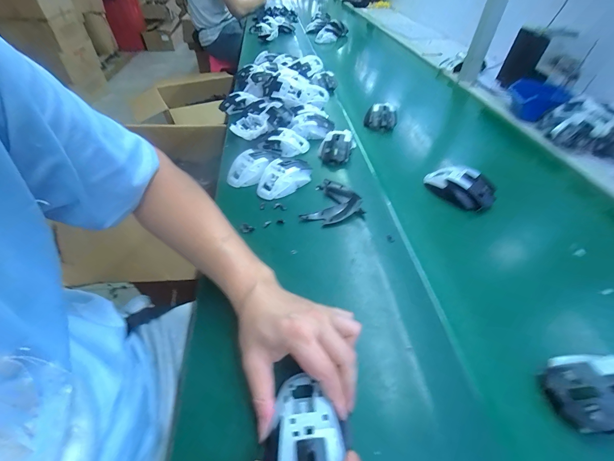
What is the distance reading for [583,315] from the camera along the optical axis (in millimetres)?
728

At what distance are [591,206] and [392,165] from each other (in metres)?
0.488

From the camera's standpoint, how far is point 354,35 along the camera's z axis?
2038mm

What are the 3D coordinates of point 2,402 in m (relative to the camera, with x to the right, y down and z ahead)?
(-0.214, 0.121, 0.192)

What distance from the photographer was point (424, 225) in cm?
95.6

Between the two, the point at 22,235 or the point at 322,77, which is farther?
the point at 322,77

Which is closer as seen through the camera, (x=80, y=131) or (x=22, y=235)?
(x=22, y=235)

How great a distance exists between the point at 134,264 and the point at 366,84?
1.916 meters

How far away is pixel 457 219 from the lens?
85.0 centimetres

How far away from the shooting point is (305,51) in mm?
1275

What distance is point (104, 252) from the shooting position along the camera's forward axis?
570 millimetres

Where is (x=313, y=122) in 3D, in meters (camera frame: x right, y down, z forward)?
(0.015, -0.243, 0.617)

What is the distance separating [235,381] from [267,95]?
64.7 cm

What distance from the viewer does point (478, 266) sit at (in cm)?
92.5

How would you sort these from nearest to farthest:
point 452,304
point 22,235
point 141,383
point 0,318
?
point 0,318
point 22,235
point 141,383
point 452,304

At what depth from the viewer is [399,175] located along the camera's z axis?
0.930 meters

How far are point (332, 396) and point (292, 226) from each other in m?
0.252

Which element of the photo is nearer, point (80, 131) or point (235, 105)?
point (80, 131)

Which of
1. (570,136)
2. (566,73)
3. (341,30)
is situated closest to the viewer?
(570,136)

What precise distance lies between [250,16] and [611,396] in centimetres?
217.6

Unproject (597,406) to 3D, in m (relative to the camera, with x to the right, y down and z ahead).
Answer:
(0.268, 0.162, 0.253)

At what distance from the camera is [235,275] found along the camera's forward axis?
0.314 metres

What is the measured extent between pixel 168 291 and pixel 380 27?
1.808 meters
